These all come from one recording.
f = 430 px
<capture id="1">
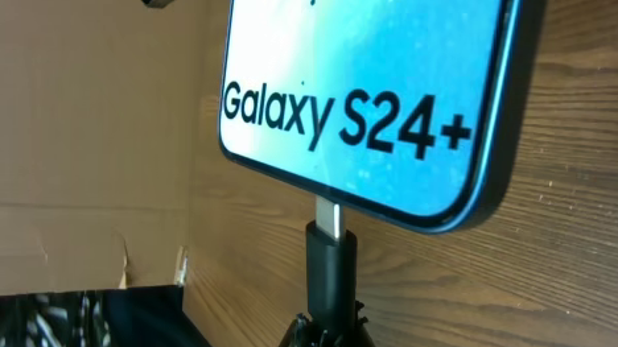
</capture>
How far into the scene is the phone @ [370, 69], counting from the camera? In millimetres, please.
roughly 67 millimetres

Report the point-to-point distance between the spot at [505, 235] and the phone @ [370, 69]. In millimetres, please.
roughly 265 millimetres

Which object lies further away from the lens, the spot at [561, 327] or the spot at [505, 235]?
the spot at [505, 235]

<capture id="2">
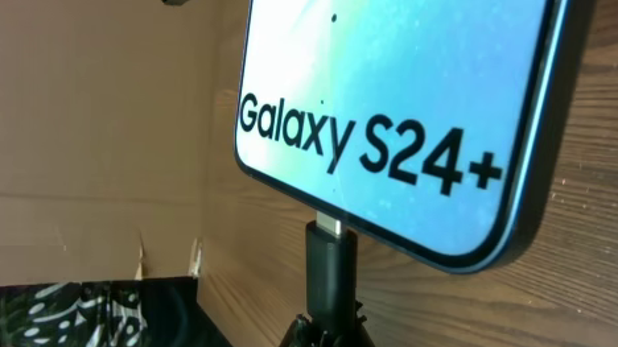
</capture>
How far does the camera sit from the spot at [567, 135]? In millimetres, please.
roughly 266 millimetres

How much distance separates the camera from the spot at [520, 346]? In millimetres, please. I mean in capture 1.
roughly 273 millimetres

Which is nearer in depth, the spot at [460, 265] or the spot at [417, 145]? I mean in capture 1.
the spot at [417, 145]

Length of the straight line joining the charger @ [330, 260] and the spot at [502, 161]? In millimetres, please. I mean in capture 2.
roughly 39 millimetres

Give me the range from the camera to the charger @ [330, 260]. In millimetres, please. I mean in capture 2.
roughly 80 millimetres

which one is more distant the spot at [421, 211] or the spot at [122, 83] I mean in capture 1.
the spot at [122, 83]

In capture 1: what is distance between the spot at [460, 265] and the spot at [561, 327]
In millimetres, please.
roughly 84 millimetres

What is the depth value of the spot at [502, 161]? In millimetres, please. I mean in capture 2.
roughly 52 millimetres

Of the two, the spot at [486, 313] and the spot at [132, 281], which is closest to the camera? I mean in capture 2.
the spot at [486, 313]

